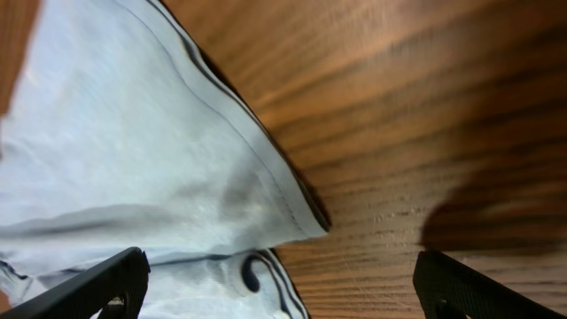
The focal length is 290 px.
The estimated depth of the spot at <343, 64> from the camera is 8.6 cm.
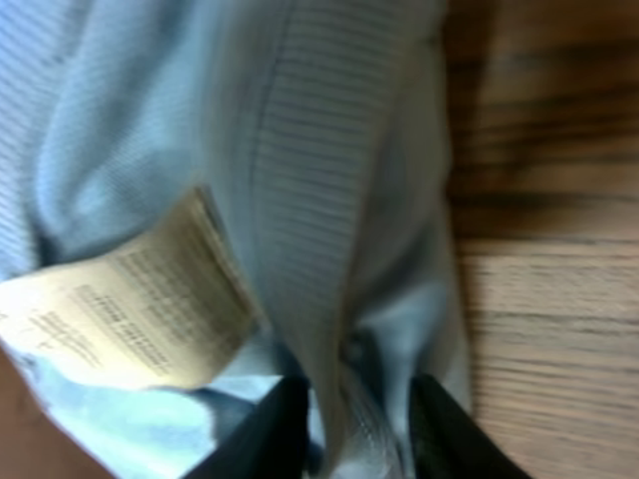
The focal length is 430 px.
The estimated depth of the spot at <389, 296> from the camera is 10.2 cm.
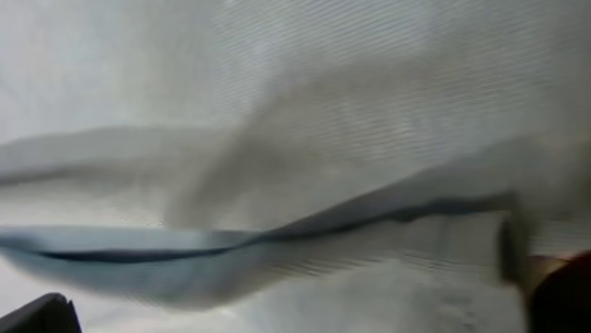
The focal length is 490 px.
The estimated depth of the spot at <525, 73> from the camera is 7.7 cm.
